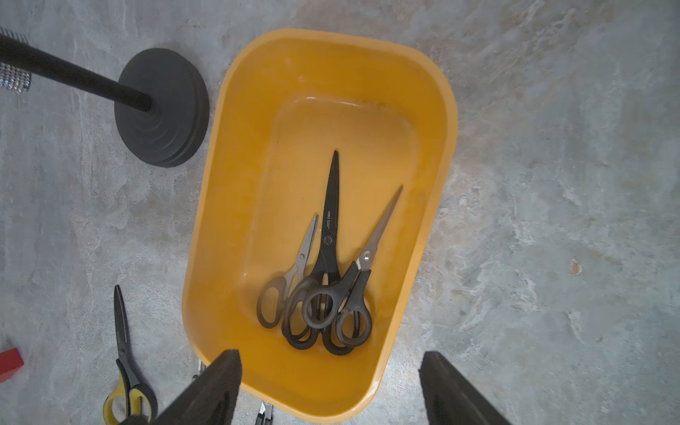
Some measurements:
Aligning the claw with the black round stand @ 159,93 in the gripper's frame takes 179 mm to the left and 91 mm up.
Pointing the fingers straight at the scissors @ 133,388 calls for a shift of 246 mm to the left and 215 mm down.
To aim directly at the shallow mustard-yellow plastic storage box @ 317,93, the end effector must shift, in its own camera frame, up.
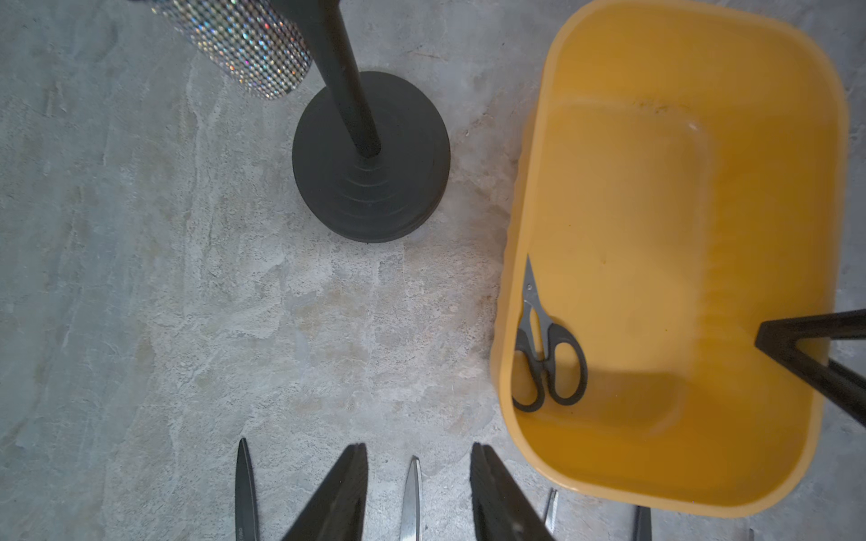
Aligning the claw with the black round stand @ 377,196 in the gripper's frame takes 32 mm to the left and 42 mm up.
